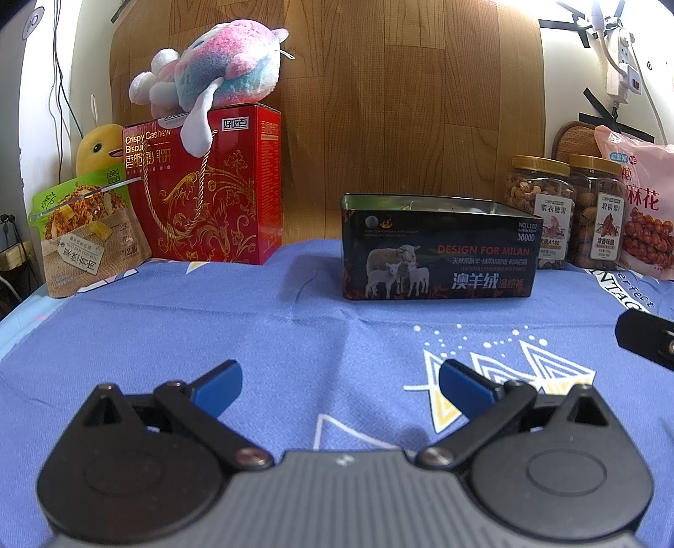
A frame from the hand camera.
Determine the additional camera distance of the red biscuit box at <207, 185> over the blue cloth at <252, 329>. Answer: 3.8 inches.
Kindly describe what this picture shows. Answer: A gripper faces a cloth-covered surface on which a dark tin, a biscuit box, snack bags and two jars stand before a wooden panel, with a plush toy resting on the biscuit box.
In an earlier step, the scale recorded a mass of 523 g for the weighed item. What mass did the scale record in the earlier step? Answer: 523 g
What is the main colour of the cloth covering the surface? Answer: The cloth is mainly blue.
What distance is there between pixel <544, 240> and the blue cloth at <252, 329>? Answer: 14.3 inches.
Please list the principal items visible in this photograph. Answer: Tin box, gift box, plush toys, jars, snack bags, cloth, gripper
